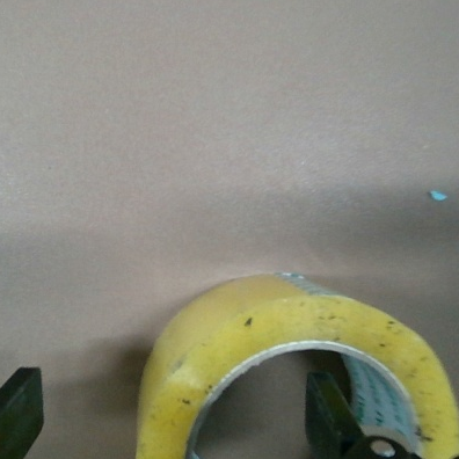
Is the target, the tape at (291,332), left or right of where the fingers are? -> right
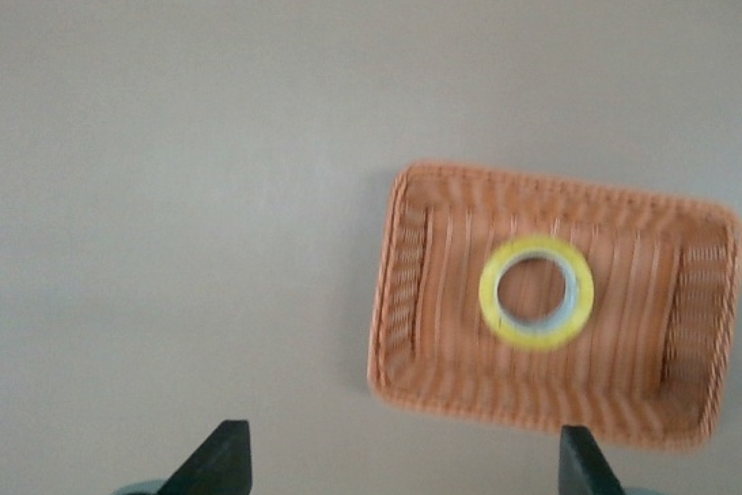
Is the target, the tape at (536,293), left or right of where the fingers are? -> right
